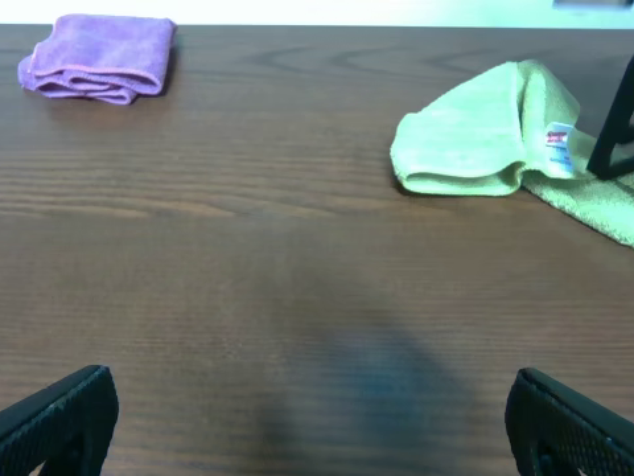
Estimate the camera's range to the point at column 568, row 452.
A: 19.0 cm
B: 11.9 cm
C: 7.5 cm
-> C
Please determine whether the point at column 354, row 421 is closer to the camera than the point at column 193, row 208.
A: No
B: Yes
-> B
How far is the point at column 546, row 154 from where the picture was taken?
A: 31.5 cm
B: 293.5 cm
C: 139.5 cm
D: 66.3 cm
-> A
which is deeper the point at column 103, row 258 or the point at column 204, row 62
A: the point at column 103, row 258
B: the point at column 204, row 62
-> B
I'd like the distance from the camera to the point at column 215, row 434.
A: 31.8 cm
B: 20.8 cm
-> B
Please estimate how far the point at column 204, row 62 lies from the point at column 546, row 154.
A: 19.2 cm
B: 35.9 cm
-> B
